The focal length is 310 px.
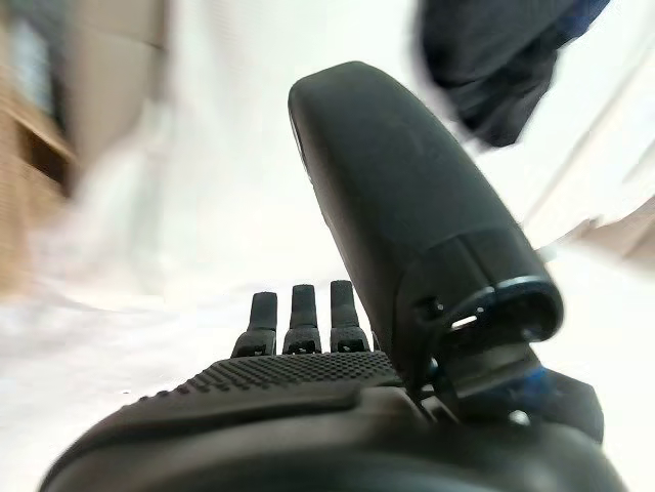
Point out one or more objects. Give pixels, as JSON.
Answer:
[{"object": "dark clothes", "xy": [501, 63]}]

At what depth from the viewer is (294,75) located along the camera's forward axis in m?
0.309
